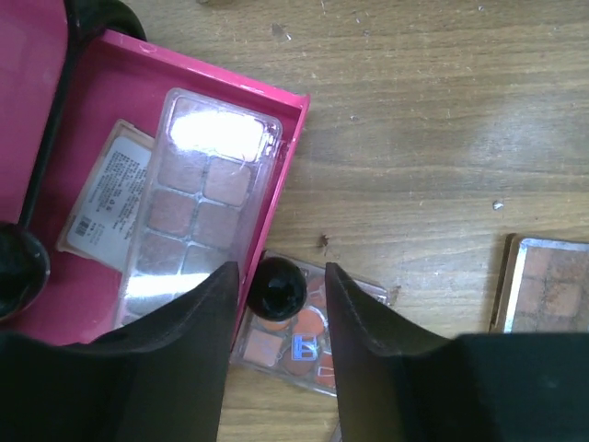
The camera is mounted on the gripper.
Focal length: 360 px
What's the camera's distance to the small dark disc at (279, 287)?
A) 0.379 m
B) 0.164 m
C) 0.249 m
B
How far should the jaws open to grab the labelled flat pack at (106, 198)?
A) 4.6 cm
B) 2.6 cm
B
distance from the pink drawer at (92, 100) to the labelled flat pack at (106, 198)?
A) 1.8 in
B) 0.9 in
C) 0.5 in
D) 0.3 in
A
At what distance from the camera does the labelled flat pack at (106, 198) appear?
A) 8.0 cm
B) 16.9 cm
B
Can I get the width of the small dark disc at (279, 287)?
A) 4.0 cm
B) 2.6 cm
B
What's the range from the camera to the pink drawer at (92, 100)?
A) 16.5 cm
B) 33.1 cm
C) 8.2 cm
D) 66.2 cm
A
